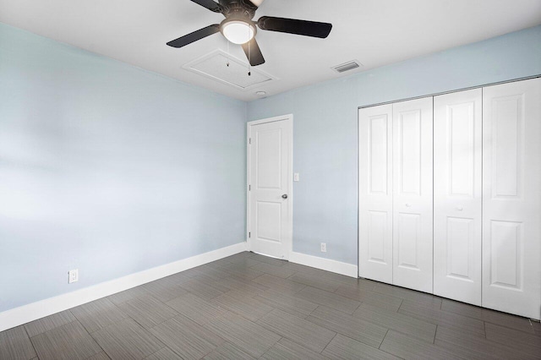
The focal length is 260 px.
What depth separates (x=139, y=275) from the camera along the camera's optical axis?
301cm

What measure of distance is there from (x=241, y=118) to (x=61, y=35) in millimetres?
2509

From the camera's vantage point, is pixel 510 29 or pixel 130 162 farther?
pixel 130 162

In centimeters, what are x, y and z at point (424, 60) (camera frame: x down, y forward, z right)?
(-130, 277, 167)

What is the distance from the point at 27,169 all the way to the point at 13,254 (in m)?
0.75

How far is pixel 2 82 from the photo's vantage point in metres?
2.16

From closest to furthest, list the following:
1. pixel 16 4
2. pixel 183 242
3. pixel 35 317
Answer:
pixel 16 4 < pixel 35 317 < pixel 183 242

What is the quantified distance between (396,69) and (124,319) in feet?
12.5

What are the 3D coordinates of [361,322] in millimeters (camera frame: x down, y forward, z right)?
(1260, 2256, 804)

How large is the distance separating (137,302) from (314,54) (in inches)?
125

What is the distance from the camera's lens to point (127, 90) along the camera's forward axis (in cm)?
294

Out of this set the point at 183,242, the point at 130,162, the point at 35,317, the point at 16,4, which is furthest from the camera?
the point at 183,242

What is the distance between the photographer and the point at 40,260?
235cm

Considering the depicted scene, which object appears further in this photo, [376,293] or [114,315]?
[376,293]

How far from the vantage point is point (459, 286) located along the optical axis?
2580 millimetres

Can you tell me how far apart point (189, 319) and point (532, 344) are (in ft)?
9.02

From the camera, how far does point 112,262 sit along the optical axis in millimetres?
2807

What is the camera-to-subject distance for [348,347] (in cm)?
192

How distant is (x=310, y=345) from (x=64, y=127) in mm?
2967

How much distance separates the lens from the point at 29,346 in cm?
195

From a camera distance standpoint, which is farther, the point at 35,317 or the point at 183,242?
the point at 183,242

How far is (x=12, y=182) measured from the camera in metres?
2.20

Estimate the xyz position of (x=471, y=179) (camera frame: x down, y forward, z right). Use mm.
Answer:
(-4, 2521, 1984)
